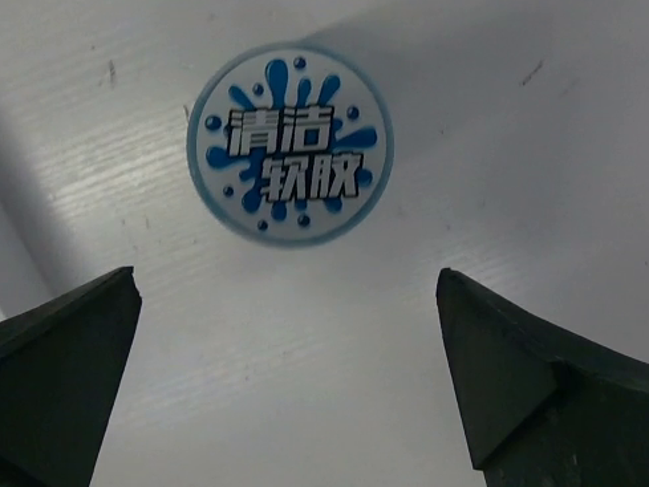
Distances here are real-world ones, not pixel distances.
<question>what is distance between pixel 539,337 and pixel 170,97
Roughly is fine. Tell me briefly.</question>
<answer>Roughly 178 millimetres in a straight line.</answer>
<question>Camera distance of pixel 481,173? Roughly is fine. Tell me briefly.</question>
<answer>It's about 233 millimetres away.</answer>
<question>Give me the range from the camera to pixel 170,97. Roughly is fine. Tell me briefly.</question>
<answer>Somewhere near 217 millimetres.</answer>
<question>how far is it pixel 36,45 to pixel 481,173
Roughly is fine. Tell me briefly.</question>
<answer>The distance is about 198 millimetres.</answer>
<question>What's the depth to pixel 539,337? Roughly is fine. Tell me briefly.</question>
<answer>96 millimetres from the camera.</answer>
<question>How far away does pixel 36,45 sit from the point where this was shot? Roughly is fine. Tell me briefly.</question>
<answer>207 millimetres.</answer>
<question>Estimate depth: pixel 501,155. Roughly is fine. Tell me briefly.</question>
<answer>231 millimetres or so.</answer>
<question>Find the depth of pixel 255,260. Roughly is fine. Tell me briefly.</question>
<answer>It's 240 millimetres away.</answer>
